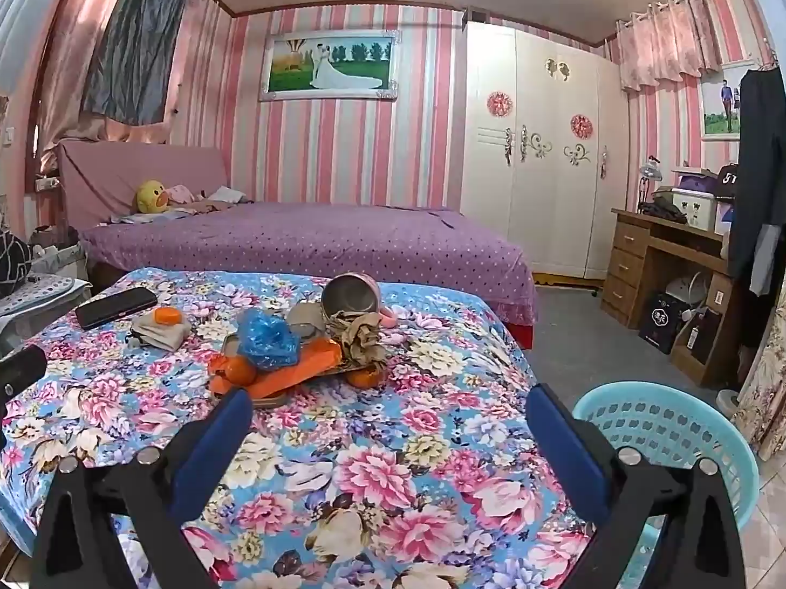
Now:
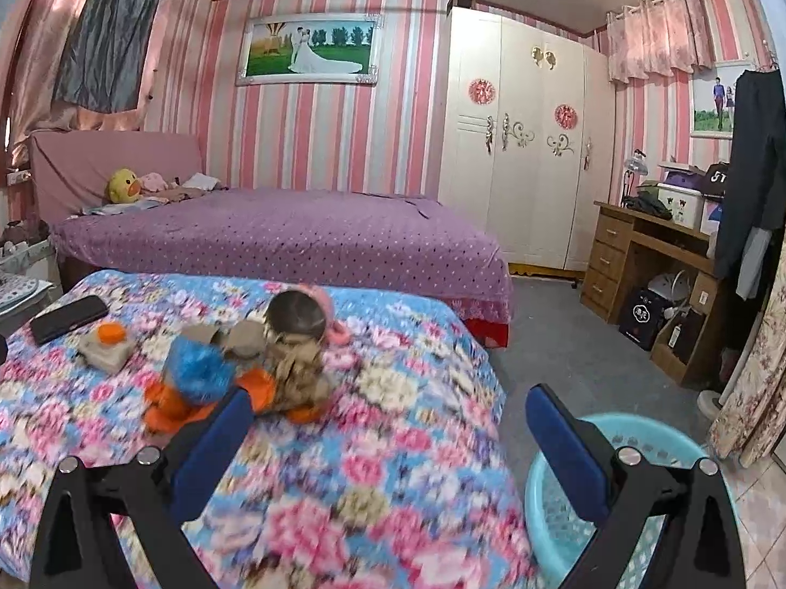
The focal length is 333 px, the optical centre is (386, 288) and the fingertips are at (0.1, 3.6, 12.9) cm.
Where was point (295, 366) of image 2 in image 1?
[361, 331]
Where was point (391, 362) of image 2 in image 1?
[437, 339]
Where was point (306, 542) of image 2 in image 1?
[376, 483]
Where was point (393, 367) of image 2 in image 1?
[438, 343]
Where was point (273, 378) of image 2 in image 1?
[339, 342]
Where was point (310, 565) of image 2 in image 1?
[380, 502]
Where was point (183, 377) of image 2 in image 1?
[256, 341]
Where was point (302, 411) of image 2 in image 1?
[364, 374]
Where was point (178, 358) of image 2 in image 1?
[250, 325]
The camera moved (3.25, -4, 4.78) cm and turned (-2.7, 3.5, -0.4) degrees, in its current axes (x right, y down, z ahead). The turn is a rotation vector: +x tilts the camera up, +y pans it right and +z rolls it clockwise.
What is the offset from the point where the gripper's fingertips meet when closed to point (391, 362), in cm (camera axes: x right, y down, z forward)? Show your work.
Same point in image 1: (437, 339)
Lens distortion: small
Corrected for the turn = (437, 339) rotated by (2.7, -3.5, 0.4) degrees = (416, 323)
Parallax in y = 323 - 362 = -39 px
Pixels from centre = 323 - 288 = 35 px
Depth = (focal length × move down - pixels from centre × move ahead) / parallax = (333 × (-4) - 35 × 4.78) / (-39) = (-1332 - 167.3) / (-39) = -1499.3 / (-39) = 38.4 cm
Right of the camera = (x - centre x) × depth / focal length = (391 - 386) × 38.4 / 333 = 0.6 cm
Down from the camera = (y - centre y) × depth / focal length = (362 - 288) × 38.4 / 333 = 8.5 cm
From the fingertips = (right, down, depth) - fingertips = (0.6, 8.5, 38.4) - (0.1, 3.6, 12.9) = (0.5, 4.9, 25.5) cm
Is that point where the fingertips would close? no
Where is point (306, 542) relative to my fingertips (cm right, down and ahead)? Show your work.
Same point in image 1: (376, 483)
Lens distortion: too large to triangulate
Depth by eye ≈ 17.2 cm
Right of the camera ≈ -5.4 cm
Down from the camera ≈ 17.3 cm
From the fingertips = (right, down, depth) - fingertips = (-5.4, 17.3, 17.2) - (0.1, 3.6, 12.9) = (-5.5, 13.7, 4.3) cm
Is that point where the fingertips would close? no
